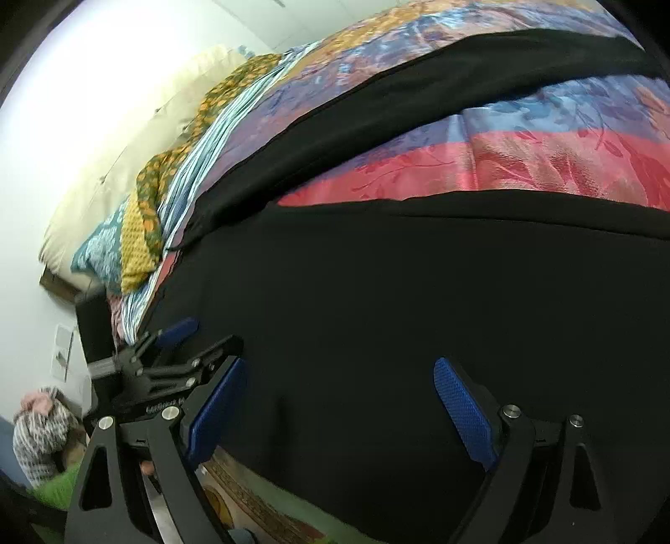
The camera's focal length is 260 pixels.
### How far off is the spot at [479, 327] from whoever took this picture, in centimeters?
approx. 10.9 centimeters

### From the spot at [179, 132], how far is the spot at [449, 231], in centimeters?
approx. 124.6 centimeters

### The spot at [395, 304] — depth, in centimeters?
approx. 14.1 centimeters

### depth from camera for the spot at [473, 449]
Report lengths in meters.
approx. 0.062 meters

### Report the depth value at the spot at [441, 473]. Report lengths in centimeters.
approx. 8.4 centimeters

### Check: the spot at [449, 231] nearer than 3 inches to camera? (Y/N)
N

